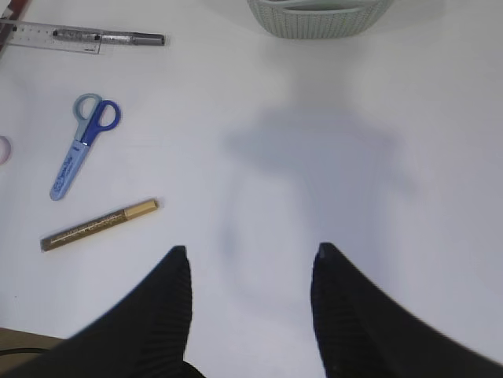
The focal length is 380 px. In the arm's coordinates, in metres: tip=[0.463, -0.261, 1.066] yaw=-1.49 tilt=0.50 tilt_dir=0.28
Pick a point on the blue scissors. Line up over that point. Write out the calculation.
Blue scissors: pixel (89, 127)
Spot straight below the gripper: (272, 215)
Offset right in the picture ≈ -0.201 m
Offset up in the picture ≈ 0.097 m
Picture right, in the arm's axes = (cos(yaw), sin(yaw)) = (cos(-1.49), sin(-1.49)) = (0.081, -0.997)
Picture up, in the arm's axes = (-sin(yaw), cos(yaw)) = (0.997, 0.081)
Move = offset right × picture right + offset up × picture up = -0.201 × (0.081, -0.997) + 0.097 × (0.997, 0.081) = (0.080, 0.208) m
Target = tip + move = (0.463, -0.261) + (0.080, 0.208) = (0.543, -0.053) m
Length of the move = √(0.080² + 0.208²) = 0.223 m
Lined up before the move (within 0.02 m)? 0.223 ≥ 0.02, so no
